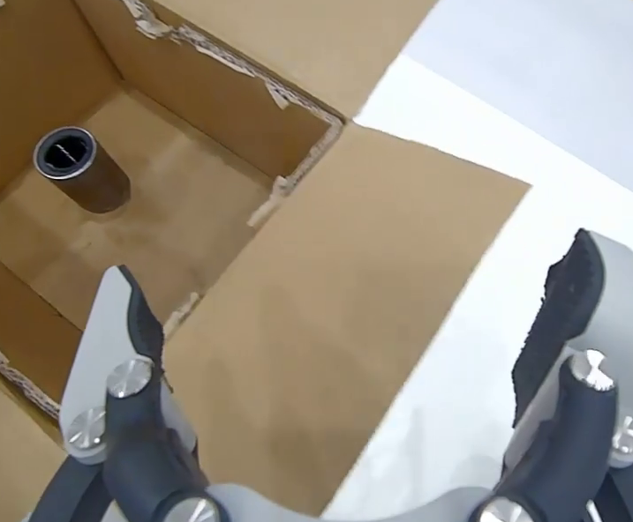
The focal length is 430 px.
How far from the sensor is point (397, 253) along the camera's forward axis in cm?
20.3

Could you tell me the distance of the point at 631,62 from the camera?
1234mm

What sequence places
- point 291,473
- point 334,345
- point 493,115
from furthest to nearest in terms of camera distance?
point 493,115 → point 334,345 → point 291,473

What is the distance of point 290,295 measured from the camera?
0.711 ft

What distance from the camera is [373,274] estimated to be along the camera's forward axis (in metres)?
0.20

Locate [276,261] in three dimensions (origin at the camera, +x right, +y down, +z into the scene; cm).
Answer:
(-2.3, 0.0, 23.2)

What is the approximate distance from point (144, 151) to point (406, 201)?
12.85 inches

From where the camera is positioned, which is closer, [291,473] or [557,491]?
[557,491]

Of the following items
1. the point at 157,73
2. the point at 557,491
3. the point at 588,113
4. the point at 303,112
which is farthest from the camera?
the point at 588,113

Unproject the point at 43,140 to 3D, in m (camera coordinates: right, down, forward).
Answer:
(-0.231, -0.102, 0.371)

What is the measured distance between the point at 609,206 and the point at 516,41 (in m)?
1.15

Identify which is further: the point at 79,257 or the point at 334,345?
the point at 79,257

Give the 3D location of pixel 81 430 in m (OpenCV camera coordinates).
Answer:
(-0.045, 0.033, 0.086)

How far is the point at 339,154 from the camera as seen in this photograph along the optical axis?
10.02 inches

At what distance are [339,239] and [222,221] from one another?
22.0 cm

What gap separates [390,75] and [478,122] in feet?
0.38

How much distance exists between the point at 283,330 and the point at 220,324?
3.8cm

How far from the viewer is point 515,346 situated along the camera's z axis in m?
0.37

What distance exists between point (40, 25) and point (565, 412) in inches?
18.59

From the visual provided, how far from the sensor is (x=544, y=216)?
1.341ft

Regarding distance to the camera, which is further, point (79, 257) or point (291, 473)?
point (79, 257)

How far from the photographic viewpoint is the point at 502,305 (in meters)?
0.38

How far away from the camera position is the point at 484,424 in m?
0.35
